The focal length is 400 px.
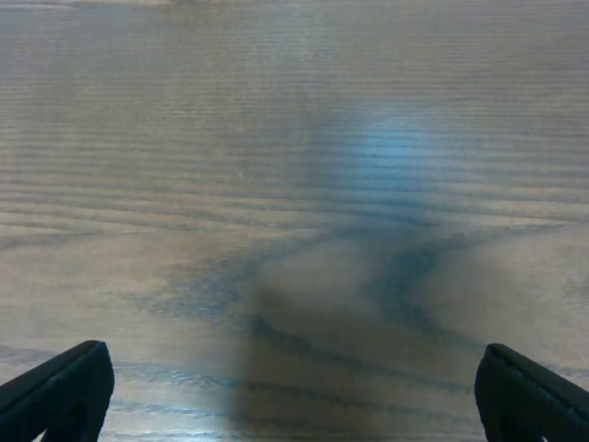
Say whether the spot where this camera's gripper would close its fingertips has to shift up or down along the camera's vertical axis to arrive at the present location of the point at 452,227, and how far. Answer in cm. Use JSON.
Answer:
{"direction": "up", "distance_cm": 3.0}

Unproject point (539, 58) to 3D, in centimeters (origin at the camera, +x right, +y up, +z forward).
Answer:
(15.5, 10.3, 25.2)

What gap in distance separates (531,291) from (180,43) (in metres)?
0.261

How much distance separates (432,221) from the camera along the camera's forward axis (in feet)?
0.695

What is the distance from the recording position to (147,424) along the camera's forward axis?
0.180 meters

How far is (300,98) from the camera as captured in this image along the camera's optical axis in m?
0.248

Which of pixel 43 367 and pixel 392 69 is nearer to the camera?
pixel 43 367

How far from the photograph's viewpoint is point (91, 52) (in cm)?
27.3

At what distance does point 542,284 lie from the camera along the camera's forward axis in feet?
0.644

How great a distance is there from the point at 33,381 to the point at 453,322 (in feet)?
0.569

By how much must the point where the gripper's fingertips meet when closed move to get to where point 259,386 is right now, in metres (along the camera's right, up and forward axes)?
(-0.014, -0.043, 0.089)

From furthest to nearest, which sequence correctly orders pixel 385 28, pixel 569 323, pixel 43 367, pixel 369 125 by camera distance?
pixel 385 28
pixel 369 125
pixel 569 323
pixel 43 367

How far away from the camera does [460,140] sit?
0.231 metres

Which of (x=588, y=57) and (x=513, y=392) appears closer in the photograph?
(x=513, y=392)

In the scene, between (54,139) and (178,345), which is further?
(54,139)

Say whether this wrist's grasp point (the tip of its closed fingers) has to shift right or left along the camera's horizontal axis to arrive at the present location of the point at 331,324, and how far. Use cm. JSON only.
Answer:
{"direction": "right", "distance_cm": 2.0}

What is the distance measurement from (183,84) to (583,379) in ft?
0.885

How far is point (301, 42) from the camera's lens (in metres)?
0.267

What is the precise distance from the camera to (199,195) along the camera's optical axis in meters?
0.224

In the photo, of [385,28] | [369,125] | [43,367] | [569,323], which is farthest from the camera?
[385,28]

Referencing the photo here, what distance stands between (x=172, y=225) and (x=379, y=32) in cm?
18.5

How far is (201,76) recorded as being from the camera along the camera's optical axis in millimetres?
259

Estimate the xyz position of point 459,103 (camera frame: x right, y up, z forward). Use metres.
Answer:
(0.099, 0.071, 0.241)

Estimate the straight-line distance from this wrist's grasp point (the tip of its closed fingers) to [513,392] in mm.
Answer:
48

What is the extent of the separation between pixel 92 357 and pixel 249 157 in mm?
161

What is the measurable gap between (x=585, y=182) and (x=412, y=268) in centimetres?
11.0

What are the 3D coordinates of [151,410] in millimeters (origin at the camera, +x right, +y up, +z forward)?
(-66, -88, 182)
